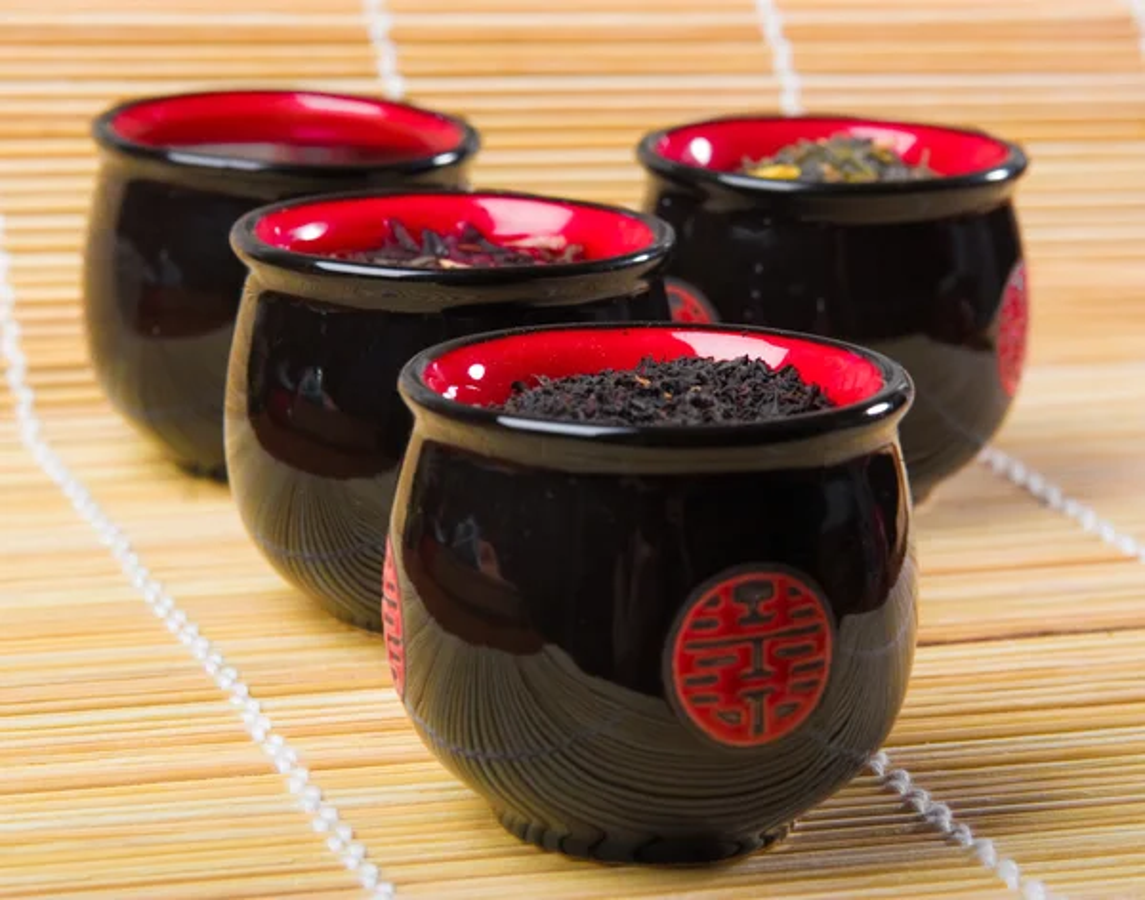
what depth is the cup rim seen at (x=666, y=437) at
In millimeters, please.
Around 387 mm.
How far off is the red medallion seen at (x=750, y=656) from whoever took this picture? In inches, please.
Around 15.5 in.
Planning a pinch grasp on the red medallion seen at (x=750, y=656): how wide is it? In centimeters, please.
Around 2.2 cm.
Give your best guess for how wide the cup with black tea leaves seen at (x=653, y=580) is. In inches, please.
Around 2.6 in.
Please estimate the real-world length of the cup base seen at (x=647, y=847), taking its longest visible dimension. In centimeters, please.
Around 3.5 cm.
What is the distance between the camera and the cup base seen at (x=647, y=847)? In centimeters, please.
Around 41.4 cm.
